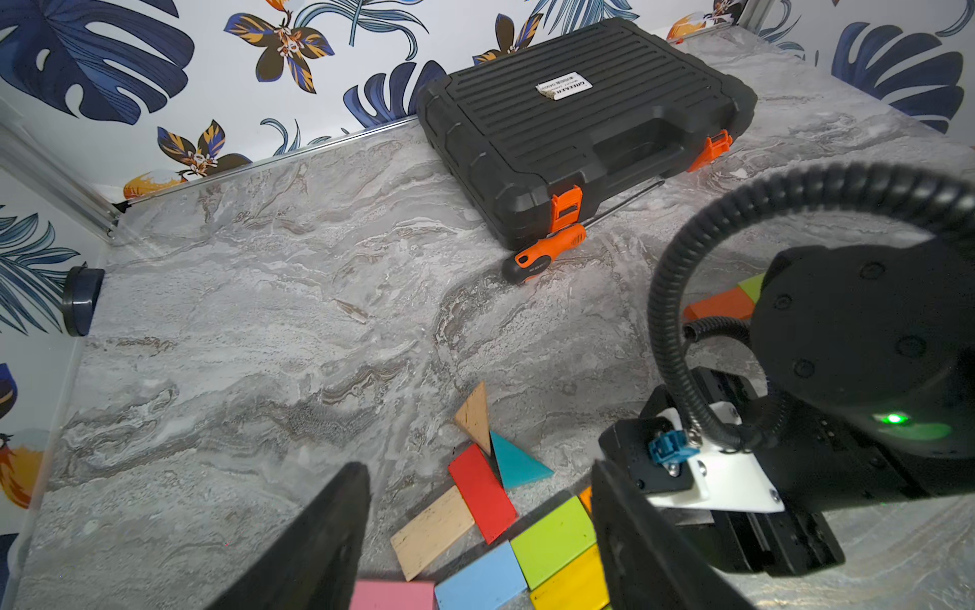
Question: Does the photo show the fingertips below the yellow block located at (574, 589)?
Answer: No.

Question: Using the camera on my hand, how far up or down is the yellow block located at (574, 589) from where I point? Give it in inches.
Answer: 7.6 inches down relative to the gripper axis.

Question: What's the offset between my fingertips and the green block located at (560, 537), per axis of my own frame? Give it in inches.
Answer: 2.3 inches to the right, 7.1 inches down and 3.3 inches forward, relative to the hand.

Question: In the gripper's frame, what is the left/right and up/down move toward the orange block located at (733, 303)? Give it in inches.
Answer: The alignment correction needed for the orange block located at (733, 303) in the gripper's own frame is 9.8 inches to the right and 3.0 inches down.

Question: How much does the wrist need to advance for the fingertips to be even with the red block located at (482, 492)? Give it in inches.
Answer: The red block located at (482, 492) is 4.3 inches ahead.

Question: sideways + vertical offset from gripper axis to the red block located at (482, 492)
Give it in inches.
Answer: Move 0.1 inches to the right and 6.6 inches down.

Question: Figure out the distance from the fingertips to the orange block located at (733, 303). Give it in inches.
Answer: The gap is 13.7 inches.

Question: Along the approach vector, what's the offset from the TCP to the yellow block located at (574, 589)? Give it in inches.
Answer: The yellow block located at (574, 589): 2.4 inches.

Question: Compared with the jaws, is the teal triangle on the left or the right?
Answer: It's right for the teal triangle.

